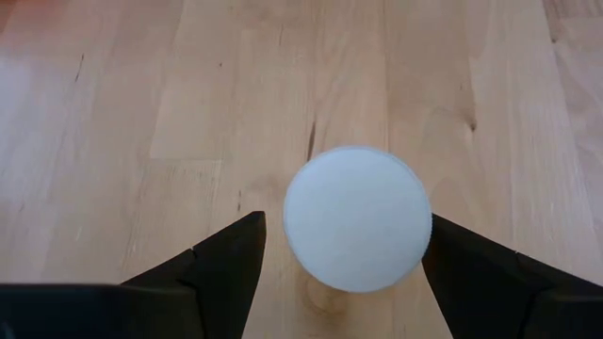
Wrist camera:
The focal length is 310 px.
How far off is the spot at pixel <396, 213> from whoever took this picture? ~0.094m
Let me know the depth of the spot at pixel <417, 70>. ~0.185m
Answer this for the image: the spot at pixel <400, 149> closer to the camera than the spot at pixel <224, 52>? yes
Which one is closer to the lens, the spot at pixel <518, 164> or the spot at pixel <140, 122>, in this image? the spot at pixel <518, 164>
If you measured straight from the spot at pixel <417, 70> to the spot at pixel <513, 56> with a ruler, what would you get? ~0.057m
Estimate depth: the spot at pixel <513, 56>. ~0.182m
